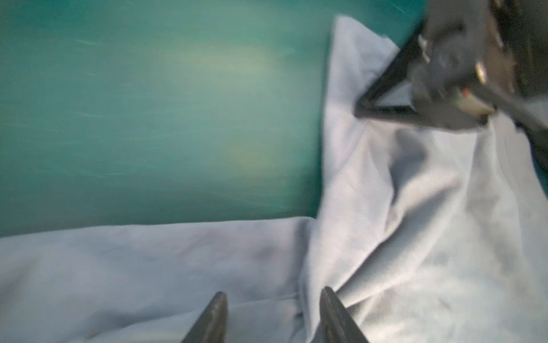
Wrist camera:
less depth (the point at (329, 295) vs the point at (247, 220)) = point at (329, 295)
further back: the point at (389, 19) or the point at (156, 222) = point at (389, 19)
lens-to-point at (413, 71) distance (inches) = 4
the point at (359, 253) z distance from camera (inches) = 5
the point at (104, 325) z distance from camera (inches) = 4
